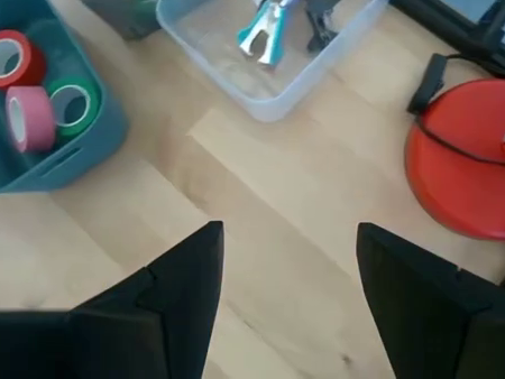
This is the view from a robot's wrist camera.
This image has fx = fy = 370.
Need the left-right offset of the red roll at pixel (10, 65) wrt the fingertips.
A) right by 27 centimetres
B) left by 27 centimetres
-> B
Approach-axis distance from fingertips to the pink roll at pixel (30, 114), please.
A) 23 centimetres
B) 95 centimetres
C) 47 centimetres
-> A
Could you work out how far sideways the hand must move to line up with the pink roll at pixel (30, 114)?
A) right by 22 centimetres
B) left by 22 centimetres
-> B
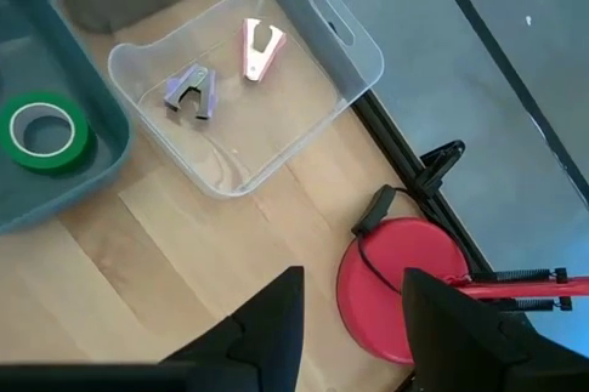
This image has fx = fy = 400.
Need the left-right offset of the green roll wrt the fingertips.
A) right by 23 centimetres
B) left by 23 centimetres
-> B
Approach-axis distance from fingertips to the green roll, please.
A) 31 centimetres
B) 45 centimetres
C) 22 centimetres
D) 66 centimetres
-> C
